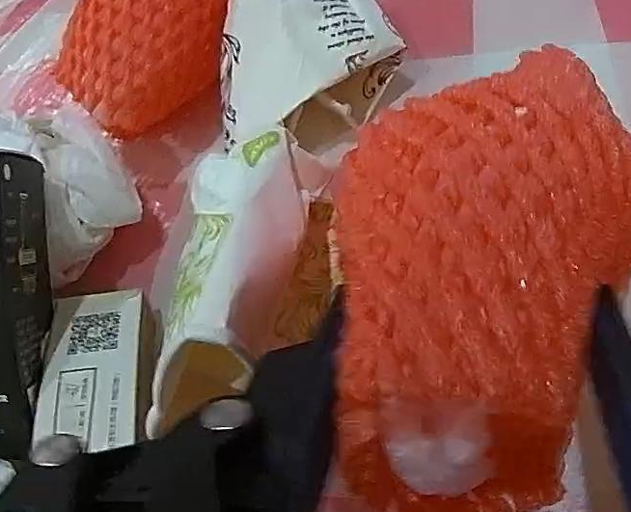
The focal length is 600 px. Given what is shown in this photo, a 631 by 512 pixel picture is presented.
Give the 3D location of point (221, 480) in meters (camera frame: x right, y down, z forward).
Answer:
(-0.014, 0.030, 0.075)

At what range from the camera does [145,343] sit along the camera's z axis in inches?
6.77

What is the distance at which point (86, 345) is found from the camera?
16.7 cm

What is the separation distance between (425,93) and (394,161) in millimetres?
118

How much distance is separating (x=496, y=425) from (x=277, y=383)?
0.035m

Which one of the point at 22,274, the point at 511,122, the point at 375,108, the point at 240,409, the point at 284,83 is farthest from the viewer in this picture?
the point at 375,108

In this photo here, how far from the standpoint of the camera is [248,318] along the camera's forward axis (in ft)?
0.396

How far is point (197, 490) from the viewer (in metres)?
0.071

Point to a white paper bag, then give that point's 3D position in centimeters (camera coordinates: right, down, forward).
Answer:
[303,41], at (-0.6, -7.3, 19.6)

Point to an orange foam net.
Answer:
(478, 234)

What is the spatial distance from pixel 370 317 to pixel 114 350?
0.095 meters

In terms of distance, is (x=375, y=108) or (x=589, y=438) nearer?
(x=589, y=438)

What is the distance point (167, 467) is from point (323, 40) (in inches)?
6.29

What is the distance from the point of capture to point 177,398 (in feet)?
0.400

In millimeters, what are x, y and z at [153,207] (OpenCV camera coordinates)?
(-65, -17, 230)

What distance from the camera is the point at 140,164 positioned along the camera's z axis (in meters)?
0.248

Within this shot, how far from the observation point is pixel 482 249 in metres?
0.101

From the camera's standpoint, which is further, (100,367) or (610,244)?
(100,367)

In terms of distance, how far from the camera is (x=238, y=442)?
0.082m
